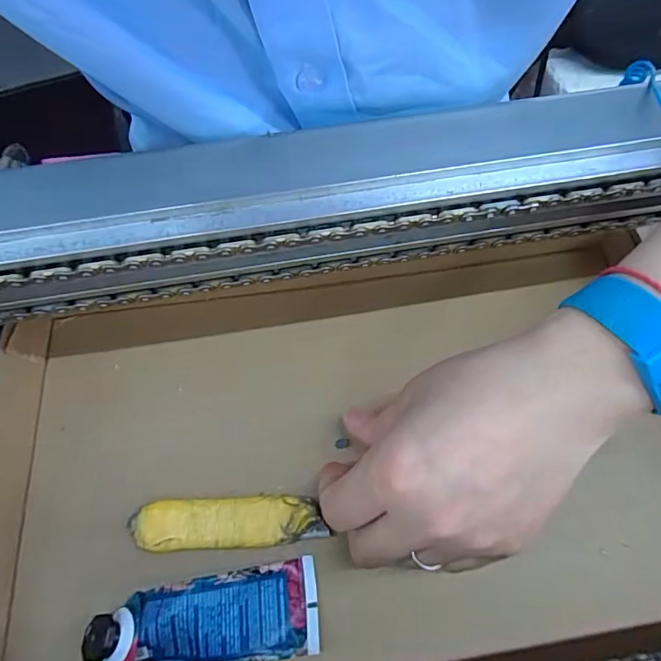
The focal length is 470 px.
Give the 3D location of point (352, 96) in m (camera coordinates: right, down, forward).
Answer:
(0.011, -0.104, 0.199)

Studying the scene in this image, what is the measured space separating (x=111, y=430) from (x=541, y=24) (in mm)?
287

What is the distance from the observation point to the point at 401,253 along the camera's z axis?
0.225 metres

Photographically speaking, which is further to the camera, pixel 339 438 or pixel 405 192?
pixel 339 438

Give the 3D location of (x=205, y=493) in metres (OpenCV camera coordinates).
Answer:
(-0.063, 0.082, 0.260)

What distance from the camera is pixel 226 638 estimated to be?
9.06 inches

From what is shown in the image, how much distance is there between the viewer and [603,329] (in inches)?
6.45

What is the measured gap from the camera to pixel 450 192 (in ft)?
0.629

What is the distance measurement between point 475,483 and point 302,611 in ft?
0.374

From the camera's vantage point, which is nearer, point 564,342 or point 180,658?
point 564,342

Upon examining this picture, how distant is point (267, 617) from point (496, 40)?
0.899 ft

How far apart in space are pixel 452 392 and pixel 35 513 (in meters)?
0.219

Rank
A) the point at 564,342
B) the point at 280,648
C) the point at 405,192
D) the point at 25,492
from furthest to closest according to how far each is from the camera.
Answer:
the point at 25,492 → the point at 280,648 → the point at 405,192 → the point at 564,342

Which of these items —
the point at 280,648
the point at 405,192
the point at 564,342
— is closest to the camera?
the point at 564,342

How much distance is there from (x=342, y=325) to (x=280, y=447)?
77mm

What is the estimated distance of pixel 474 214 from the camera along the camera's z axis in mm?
198

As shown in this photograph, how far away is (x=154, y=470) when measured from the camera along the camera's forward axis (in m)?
0.266

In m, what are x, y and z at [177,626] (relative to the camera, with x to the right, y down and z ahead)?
(-0.066, 0.127, 0.228)

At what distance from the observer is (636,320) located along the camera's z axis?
0.160 m

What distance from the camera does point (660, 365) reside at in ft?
0.501

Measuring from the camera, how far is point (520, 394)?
17.5 cm

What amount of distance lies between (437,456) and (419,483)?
11 mm

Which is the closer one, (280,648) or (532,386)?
(532,386)
